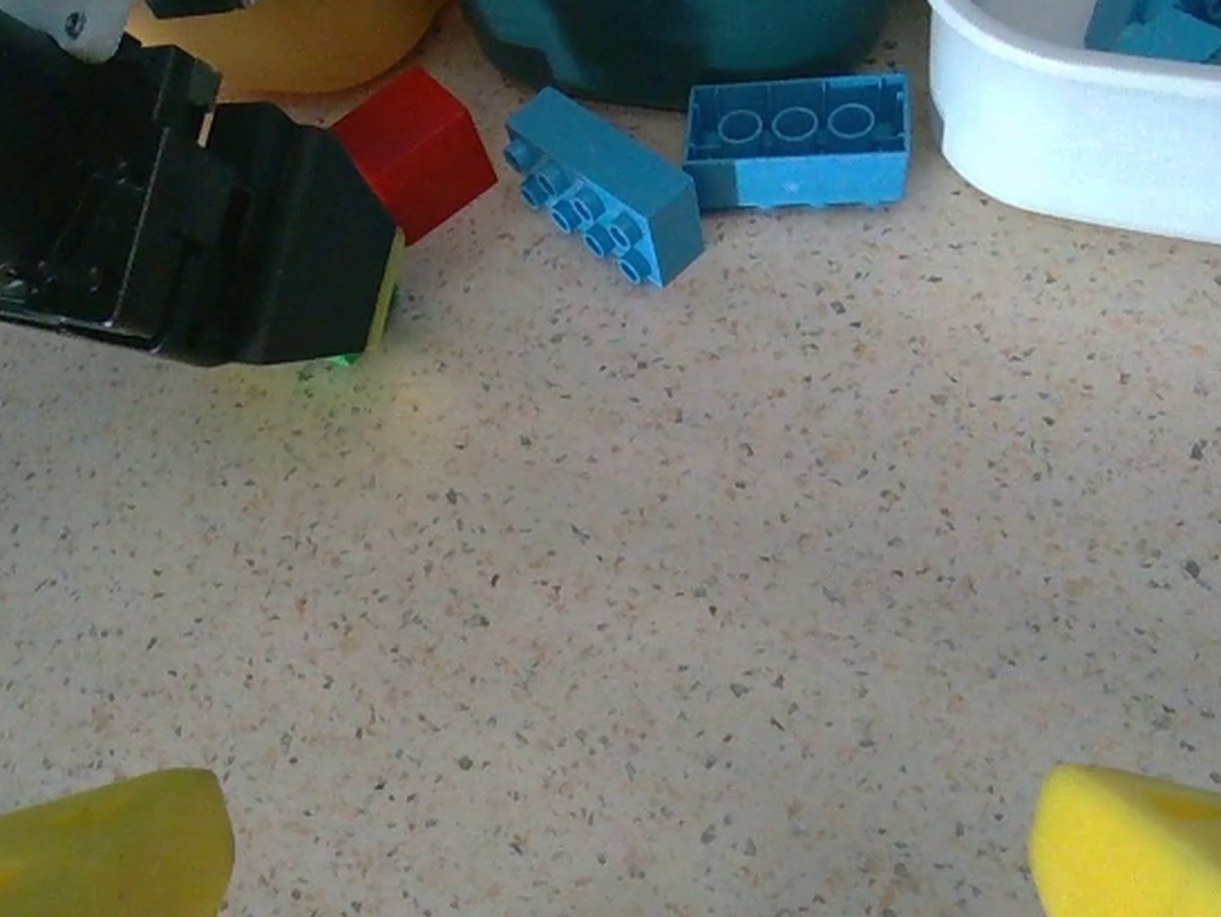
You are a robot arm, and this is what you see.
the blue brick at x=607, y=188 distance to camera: 9.7 in
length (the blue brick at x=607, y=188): 2.7 in
